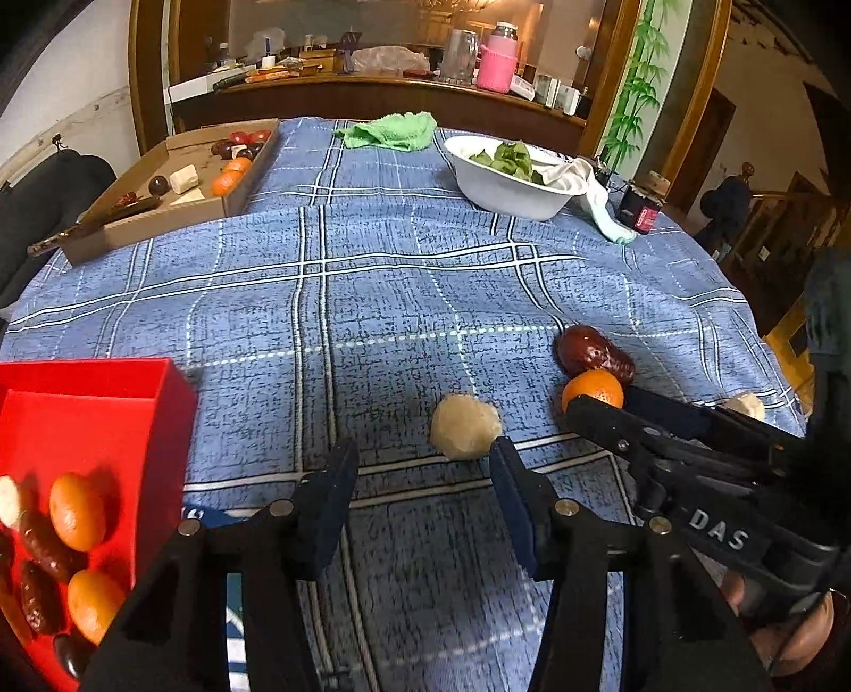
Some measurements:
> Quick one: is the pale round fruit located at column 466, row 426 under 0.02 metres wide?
no
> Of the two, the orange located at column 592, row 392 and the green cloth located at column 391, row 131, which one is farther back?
the green cloth
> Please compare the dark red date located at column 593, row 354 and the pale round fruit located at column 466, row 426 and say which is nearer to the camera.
the pale round fruit
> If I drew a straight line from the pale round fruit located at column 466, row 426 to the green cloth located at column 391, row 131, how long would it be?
around 17 inches
